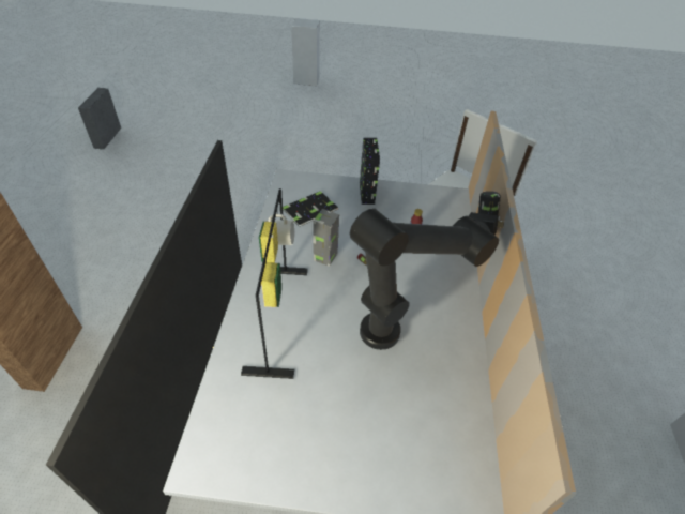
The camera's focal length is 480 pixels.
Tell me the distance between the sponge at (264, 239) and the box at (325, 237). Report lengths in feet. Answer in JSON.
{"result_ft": 1.1}
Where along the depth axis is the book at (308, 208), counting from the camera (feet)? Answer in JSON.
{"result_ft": 6.5}
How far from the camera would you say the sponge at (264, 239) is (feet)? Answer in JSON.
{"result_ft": 4.5}
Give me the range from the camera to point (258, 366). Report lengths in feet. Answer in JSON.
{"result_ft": 4.8}
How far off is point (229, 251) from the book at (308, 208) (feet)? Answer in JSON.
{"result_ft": 2.1}
